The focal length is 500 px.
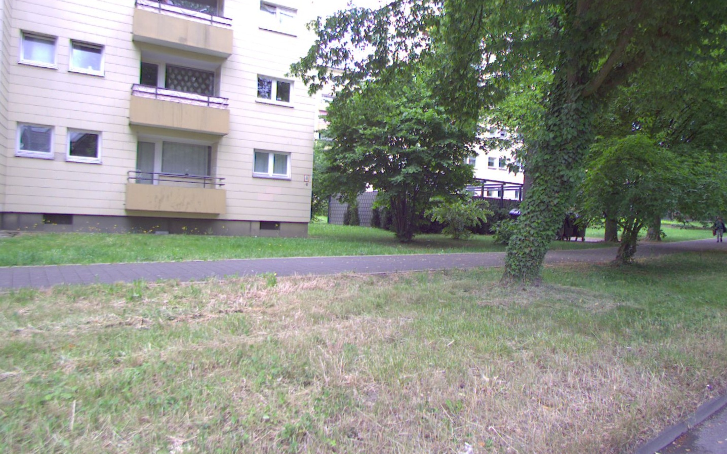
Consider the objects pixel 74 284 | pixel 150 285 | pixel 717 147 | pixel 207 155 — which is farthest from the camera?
pixel 207 155

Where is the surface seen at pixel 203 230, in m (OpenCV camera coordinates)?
(-5.54, 0.12, 17.50)

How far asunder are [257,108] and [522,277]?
43.1 feet

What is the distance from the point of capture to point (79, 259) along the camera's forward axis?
9.41 m

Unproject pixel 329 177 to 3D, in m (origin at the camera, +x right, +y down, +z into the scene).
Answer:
(-1.20, -1.68, 17.73)

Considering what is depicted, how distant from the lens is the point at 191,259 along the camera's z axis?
10226 mm

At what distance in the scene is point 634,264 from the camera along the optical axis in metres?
12.9

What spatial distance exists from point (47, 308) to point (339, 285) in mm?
3868

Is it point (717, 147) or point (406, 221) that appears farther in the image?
point (406, 221)

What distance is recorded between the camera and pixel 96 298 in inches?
233

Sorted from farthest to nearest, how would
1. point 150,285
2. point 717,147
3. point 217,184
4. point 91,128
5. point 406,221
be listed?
point 406,221
point 217,184
point 91,128
point 717,147
point 150,285

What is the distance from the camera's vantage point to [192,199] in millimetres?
16505

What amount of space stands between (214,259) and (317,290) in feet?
14.3

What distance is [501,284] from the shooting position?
7.92 metres

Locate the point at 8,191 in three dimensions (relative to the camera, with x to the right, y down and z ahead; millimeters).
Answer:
(-10396, -996, 14782)

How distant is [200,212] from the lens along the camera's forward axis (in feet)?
57.0

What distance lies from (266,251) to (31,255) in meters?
4.50

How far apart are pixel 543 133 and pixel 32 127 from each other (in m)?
15.0

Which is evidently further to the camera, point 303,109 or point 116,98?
point 303,109

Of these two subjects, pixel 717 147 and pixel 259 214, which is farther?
pixel 259 214

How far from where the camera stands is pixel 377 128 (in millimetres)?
15914

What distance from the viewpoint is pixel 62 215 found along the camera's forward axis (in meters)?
15.6

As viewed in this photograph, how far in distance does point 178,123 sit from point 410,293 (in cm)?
1210
